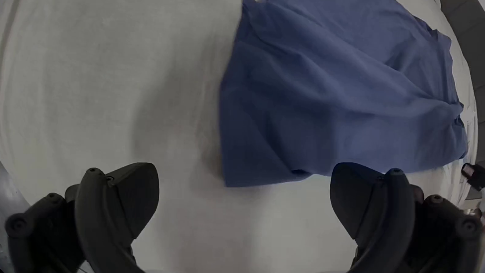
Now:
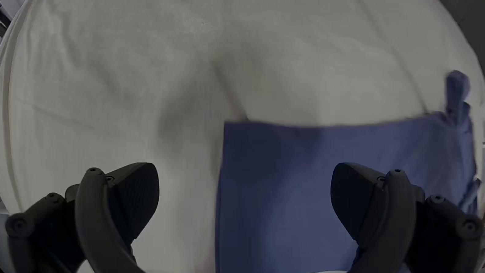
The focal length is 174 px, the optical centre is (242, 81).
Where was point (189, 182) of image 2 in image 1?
[214, 26]
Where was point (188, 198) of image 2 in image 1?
[210, 38]
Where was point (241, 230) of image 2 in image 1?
[254, 75]
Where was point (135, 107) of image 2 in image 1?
out of view
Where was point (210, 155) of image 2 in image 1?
[237, 11]
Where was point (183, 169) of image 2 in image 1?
[212, 16]
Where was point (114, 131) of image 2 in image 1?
out of view
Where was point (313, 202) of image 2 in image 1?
[315, 67]
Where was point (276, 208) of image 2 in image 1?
[285, 62]
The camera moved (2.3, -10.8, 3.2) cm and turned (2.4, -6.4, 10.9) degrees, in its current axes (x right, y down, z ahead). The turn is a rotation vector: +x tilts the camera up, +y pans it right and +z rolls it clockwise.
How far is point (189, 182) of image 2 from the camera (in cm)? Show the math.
Same point in image 1: (214, 26)
Lens distortion: too large to triangulate
Estimated depth ≈ 10.7 cm
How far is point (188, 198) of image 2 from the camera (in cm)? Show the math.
Same point in image 1: (210, 38)
Lens distortion: too large to triangulate
Estimated depth ≈ 10.3 cm
